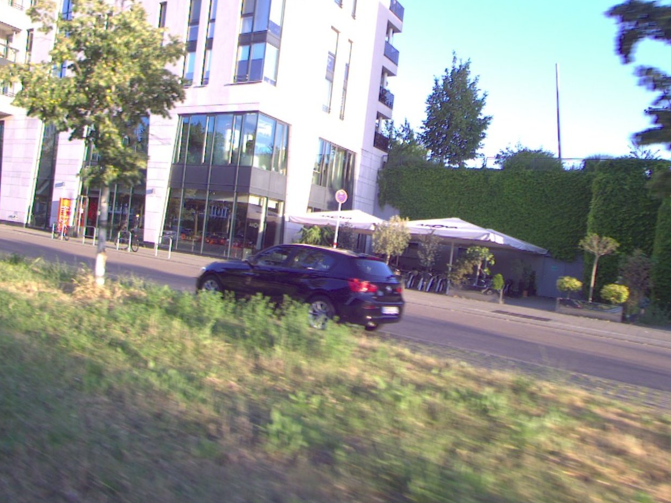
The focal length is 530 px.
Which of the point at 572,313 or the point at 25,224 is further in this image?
the point at 25,224

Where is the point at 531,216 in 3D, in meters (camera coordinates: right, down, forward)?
(10.89, -1.86, 29.32)

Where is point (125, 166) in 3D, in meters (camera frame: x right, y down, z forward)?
(-3.38, -1.32, 8.70)

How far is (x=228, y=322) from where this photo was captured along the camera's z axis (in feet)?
25.9

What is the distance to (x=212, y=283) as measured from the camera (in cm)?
1038

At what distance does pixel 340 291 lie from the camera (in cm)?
856

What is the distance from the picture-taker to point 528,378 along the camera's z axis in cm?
697

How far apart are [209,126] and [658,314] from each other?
70.2 ft

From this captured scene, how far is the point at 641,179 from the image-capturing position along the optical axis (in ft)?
80.2

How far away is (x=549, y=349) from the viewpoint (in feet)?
34.4

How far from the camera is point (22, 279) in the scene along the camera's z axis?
9.78m

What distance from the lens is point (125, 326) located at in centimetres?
708

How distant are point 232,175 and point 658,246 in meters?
19.0

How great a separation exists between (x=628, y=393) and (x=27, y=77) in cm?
994

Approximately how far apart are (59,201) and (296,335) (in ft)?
103

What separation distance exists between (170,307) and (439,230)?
555 inches

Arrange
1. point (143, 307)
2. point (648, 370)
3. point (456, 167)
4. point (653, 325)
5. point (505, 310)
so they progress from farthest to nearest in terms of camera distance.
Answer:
point (456, 167), point (653, 325), point (505, 310), point (648, 370), point (143, 307)

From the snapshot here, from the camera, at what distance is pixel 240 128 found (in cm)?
2567

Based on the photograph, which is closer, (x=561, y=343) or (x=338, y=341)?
(x=338, y=341)

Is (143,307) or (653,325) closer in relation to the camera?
(143,307)

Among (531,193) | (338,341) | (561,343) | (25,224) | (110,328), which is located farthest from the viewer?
(25,224)

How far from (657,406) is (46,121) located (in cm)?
1039

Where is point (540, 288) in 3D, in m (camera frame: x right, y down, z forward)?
(11.39, 1.97, 29.14)
